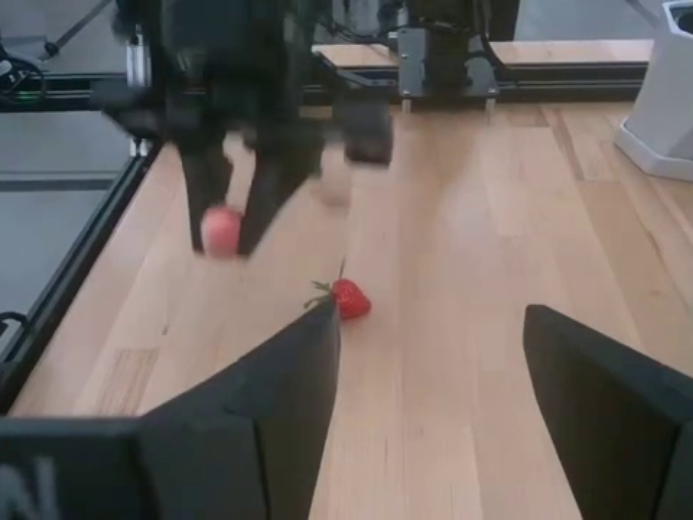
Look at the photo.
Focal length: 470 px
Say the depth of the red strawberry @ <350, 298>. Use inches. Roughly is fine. It's 15 in away.
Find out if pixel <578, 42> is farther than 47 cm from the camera Yes
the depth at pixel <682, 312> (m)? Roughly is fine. Roughly 0.36 m.
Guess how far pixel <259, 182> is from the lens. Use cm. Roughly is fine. The camera is 29 cm from pixel <259, 182>.
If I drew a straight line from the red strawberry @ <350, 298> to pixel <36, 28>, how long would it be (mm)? About 3578 mm.
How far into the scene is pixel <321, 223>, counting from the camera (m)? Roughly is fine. About 0.46 m.
